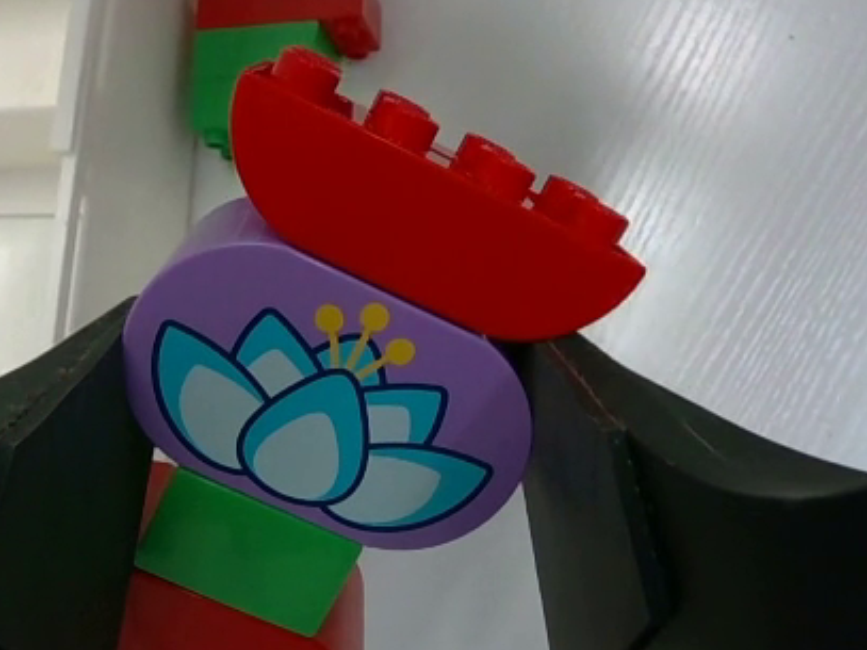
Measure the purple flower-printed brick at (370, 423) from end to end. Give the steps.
Real size ≈ 6.2 cm
Edges: (144, 293), (504, 500)
Size in the image = sqrt((504 - 144)^2 + (500 - 293)^2) = 415 px
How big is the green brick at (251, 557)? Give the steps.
Real size ≈ 3.1 cm
Edges: (154, 516), (339, 594)
Size in the image = sqrt((339 - 154)^2 + (594 - 516)^2) = 201 px
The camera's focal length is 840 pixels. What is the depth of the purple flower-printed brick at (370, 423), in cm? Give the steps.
Distance from the camera = focal length * real size / size in the image = 840 * 6.2 / 415 = 12.5 cm
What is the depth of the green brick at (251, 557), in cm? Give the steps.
Distance from the camera = focal length * real size / size in the image = 840 * 3.1 / 201 = 13.0 cm
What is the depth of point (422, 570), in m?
0.277
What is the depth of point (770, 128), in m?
0.283
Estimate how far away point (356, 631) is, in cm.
14.4
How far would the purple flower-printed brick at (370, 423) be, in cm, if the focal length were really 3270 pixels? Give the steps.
Distance from the camera = focal length * real size / size in the image = 3270 * 6.2 / 415 = 48.9 cm
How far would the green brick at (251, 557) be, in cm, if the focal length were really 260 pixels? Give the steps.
Distance from the camera = focal length * real size / size in the image = 260 * 3.1 / 201 = 4.0 cm
